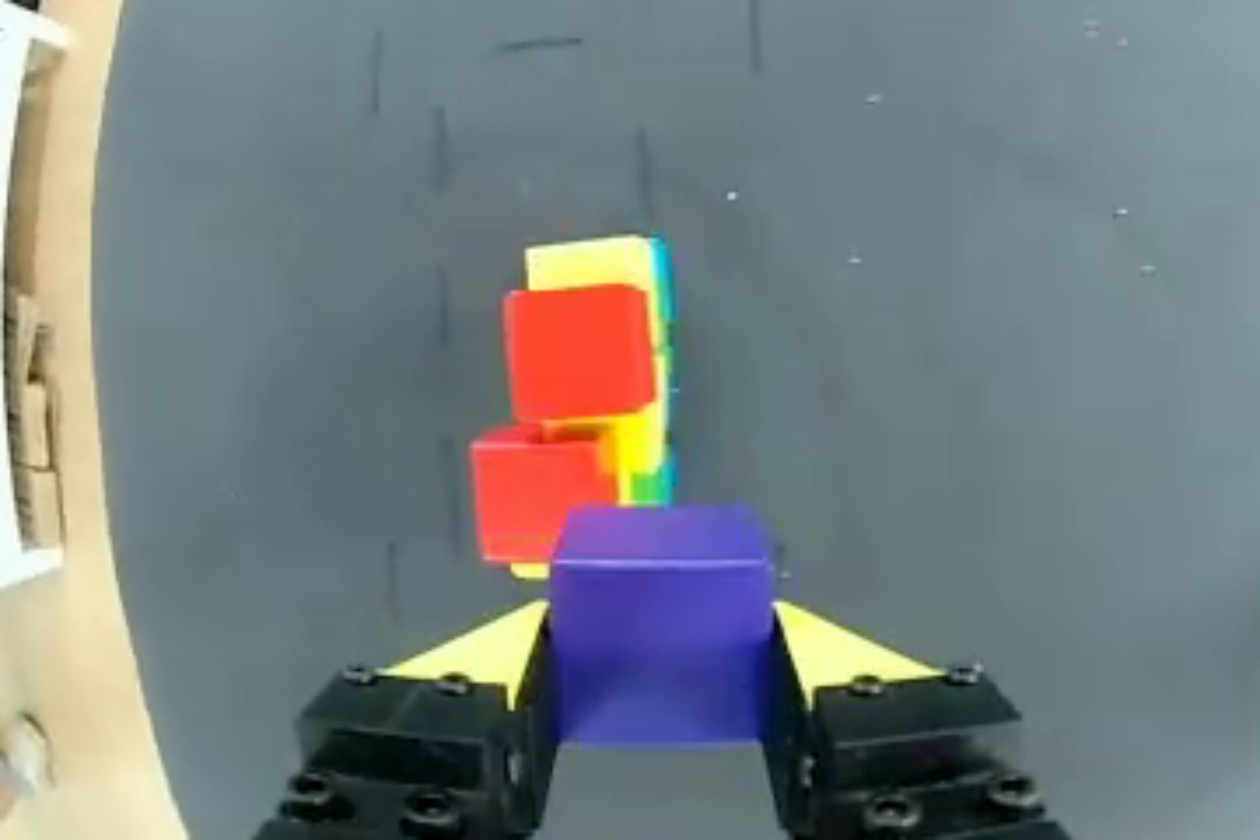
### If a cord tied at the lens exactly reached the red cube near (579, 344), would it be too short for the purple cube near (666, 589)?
No

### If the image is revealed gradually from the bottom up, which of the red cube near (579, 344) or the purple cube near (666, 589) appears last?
The red cube

